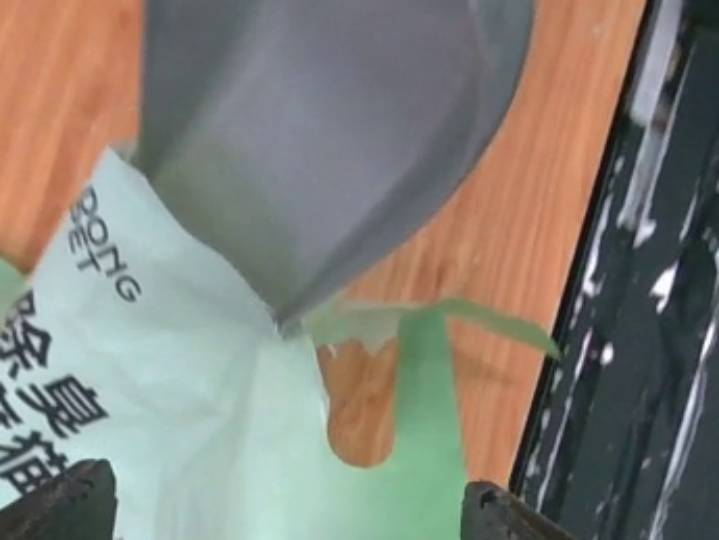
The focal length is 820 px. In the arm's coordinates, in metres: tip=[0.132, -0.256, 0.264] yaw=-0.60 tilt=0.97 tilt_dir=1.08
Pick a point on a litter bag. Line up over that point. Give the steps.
Litter bag: at (236, 503)
Going straight down, the gripper lands at: (328, 478)
Error right in the picture ≈ -0.026 m
Error up in the picture ≈ -0.008 m
Picture right, in the arm's axes = (cos(yaw), sin(yaw)) = (cos(-0.60), sin(-0.60)) = (0.825, -0.565)
Picture up, in the arm's axes = (-sin(yaw), cos(yaw)) = (0.565, 0.825)
Move = error right × picture right + error up × picture up = -0.026 × (0.825, -0.565) + (-0.008) × (0.565, 0.825) = (-0.026, 0.008) m
Target = tip + move = (0.132, -0.256) + (-0.026, 0.008) = (0.106, -0.248) m
Distance to move = √((-0.026)² + 0.008²) = 0.027 m
Lined up already (within 0.02 m)? 0.027 ≥ 0.02, so no
